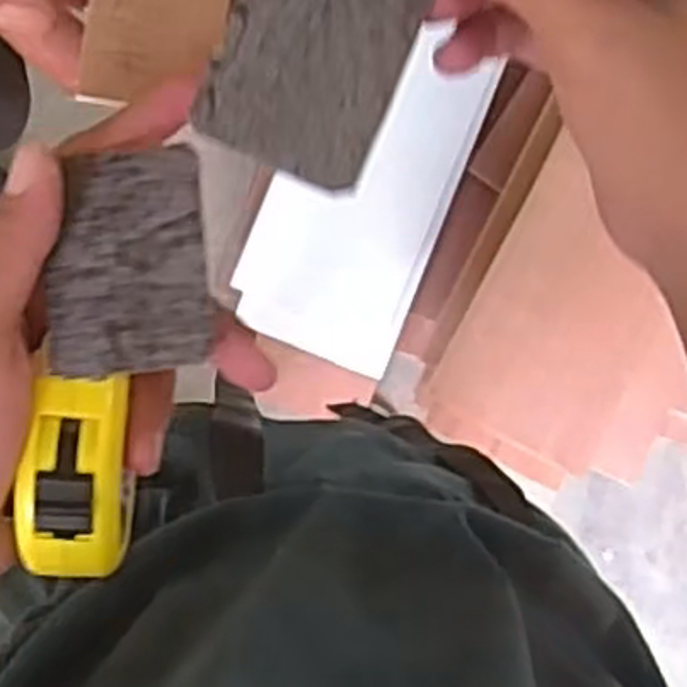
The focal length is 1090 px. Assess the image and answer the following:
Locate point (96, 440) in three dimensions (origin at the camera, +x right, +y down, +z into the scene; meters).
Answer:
(-0.071, 0.028, 0.311)

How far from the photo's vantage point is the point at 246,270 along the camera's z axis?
1376mm

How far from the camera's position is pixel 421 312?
150.7cm

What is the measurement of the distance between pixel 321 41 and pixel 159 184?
0.063m

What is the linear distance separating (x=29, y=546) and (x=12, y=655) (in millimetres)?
106

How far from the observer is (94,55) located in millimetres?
343

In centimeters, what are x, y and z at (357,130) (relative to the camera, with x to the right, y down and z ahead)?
(0.4, -5.8, 29.9)

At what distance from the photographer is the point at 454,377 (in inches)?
51.63

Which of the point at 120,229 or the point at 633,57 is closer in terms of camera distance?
the point at 633,57

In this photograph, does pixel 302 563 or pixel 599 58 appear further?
pixel 302 563

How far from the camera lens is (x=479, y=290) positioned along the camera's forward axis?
4.299 ft

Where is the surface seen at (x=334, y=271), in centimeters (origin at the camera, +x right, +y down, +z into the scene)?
(-1.1, -9.0, 137.6)

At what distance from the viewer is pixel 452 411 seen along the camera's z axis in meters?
1.304

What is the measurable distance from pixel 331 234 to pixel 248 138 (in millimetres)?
1067

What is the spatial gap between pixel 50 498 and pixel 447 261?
1207 millimetres

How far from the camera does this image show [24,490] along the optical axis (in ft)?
1.009

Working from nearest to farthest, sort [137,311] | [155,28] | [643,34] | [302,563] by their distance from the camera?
1. [643,34]
2. [137,311]
3. [155,28]
4. [302,563]

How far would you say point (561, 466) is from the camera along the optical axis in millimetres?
1348

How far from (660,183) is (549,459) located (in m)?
1.093

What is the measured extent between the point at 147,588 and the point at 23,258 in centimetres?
16.1

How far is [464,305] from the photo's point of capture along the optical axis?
1.323 metres

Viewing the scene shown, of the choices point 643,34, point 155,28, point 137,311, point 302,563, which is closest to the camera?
point 643,34

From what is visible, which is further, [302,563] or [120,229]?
[302,563]
